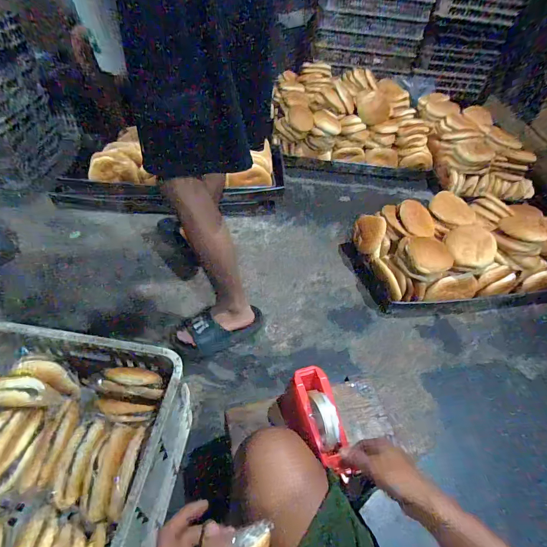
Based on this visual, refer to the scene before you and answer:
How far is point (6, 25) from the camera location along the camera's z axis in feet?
4.060

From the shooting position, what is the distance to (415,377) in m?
0.968

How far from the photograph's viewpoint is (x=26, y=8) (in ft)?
4.170

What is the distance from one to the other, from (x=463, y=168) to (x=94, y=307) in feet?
4.949

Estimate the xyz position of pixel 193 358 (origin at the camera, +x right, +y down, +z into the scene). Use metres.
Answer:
(-0.213, 0.225, 0.906)

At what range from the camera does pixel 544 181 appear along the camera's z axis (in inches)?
61.34

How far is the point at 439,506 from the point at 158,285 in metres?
0.972

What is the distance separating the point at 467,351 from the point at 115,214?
4.277 ft

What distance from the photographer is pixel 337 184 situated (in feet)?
5.313

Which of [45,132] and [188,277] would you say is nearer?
[188,277]

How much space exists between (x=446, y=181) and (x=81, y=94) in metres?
1.622

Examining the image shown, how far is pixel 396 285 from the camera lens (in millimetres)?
1048

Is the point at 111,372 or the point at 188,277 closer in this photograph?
the point at 111,372

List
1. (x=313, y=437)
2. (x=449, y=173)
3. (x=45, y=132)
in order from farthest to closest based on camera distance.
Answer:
(x=449, y=173) > (x=45, y=132) > (x=313, y=437)

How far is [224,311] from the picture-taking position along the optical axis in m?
0.938

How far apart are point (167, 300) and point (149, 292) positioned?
74mm

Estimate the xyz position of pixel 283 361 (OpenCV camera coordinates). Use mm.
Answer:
(29, 256, 989)

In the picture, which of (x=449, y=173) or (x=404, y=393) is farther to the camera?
(x=449, y=173)

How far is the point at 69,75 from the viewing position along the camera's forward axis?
1412 mm

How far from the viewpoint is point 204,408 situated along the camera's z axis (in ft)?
2.783

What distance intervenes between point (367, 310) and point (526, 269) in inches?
21.08

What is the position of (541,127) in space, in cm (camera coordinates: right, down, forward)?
(123.3, -67.1, 159.5)

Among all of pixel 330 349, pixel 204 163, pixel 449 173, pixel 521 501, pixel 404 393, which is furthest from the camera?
pixel 449 173
